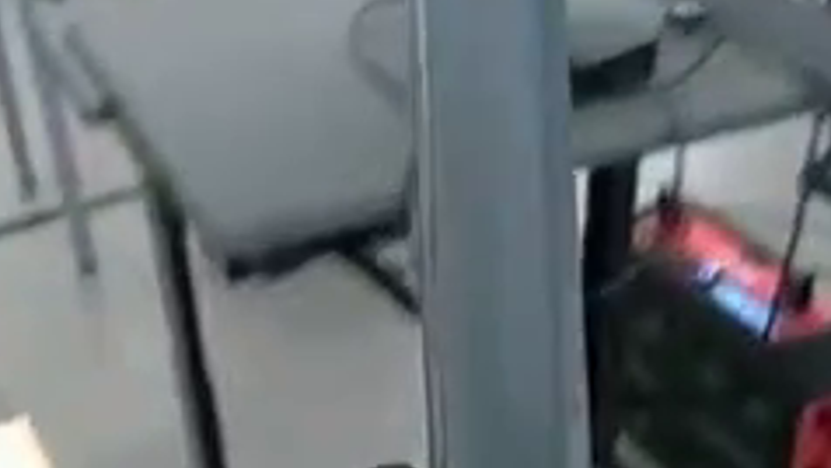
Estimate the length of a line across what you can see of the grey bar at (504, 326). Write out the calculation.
Actual size ≈ 1.2 cm
Endpoints: (423, 330), (577, 323)
Apparent size = √((577 − 423)² + (330 − 323)²) = 154 px
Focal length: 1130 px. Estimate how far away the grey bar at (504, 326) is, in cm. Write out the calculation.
Distance = focal length × actual size ÷ apparent size = 1130 × 1.2 ÷ 154 = 8.8 cm
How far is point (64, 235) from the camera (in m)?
2.76
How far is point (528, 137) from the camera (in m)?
0.09
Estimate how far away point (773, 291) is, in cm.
168.2
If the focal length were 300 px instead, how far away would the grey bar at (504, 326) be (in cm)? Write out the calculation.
Distance = focal length × actual size ÷ apparent size = 300 × 1.2 ÷ 154 = 2.3 cm
